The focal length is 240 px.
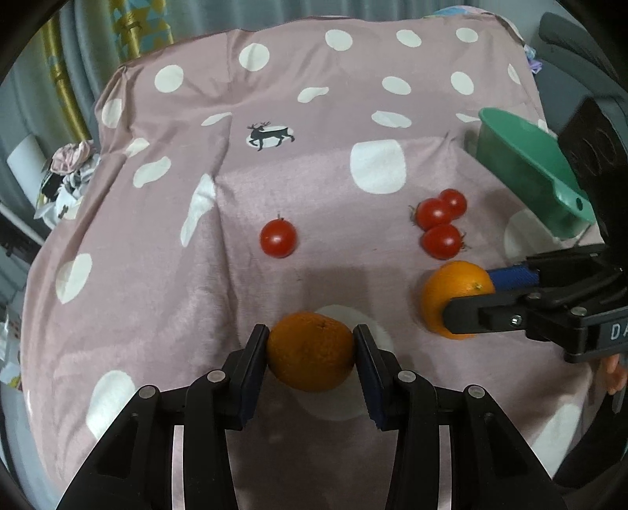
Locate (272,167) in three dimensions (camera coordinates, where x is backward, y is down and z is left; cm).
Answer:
(-20.8, -9.3, 3.7)

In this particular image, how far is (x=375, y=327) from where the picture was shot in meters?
0.147

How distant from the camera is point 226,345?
0.121 meters

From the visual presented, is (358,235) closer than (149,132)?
Yes

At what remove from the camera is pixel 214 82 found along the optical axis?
36.3 cm

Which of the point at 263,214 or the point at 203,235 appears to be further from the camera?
the point at 263,214

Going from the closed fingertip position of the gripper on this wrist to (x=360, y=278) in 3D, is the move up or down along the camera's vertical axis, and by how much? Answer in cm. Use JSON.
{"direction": "up", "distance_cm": 2.7}

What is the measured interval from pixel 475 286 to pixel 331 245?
4.38 inches

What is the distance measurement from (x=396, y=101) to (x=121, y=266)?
519 mm

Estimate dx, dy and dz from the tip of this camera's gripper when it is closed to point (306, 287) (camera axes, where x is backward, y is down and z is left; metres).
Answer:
(-0.036, -0.021, 0.004)

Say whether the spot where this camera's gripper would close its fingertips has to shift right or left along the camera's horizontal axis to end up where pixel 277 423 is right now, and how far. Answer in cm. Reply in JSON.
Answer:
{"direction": "left", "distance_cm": 1.9}

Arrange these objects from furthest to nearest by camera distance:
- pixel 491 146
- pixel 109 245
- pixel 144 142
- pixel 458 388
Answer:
pixel 144 142
pixel 109 245
pixel 491 146
pixel 458 388

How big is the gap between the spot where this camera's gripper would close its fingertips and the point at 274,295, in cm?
4.4

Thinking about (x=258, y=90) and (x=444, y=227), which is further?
(x=258, y=90)

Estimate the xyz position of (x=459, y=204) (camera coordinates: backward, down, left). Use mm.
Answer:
(-181, -57, -131)

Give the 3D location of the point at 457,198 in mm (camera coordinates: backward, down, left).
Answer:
(-182, -62, -130)

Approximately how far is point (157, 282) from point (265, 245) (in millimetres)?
103

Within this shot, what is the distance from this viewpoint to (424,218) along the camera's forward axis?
0.179 meters

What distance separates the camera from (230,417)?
62 millimetres

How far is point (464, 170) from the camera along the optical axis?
0.687ft

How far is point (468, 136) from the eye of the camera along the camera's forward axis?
9.75 inches

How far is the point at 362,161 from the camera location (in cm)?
22.0

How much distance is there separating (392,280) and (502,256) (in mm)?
111

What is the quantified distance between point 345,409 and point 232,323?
0.273 ft

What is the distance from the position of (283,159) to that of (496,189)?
0.704ft

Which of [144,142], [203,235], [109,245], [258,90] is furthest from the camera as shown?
[258,90]

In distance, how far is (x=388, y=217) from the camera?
201 millimetres
